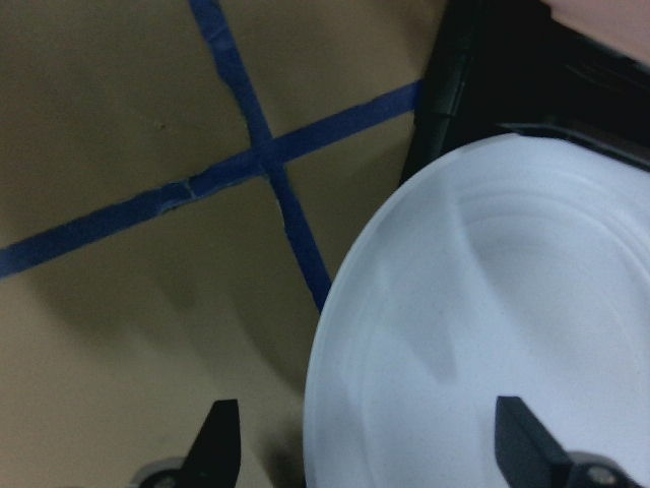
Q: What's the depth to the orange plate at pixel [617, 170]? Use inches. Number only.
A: no orange plate visible
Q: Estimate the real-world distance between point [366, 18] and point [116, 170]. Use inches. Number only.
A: 4.3
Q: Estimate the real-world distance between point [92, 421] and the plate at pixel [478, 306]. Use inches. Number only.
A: 6.2
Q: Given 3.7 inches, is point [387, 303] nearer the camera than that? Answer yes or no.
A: no
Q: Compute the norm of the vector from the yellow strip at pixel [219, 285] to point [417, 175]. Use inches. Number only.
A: not in this picture
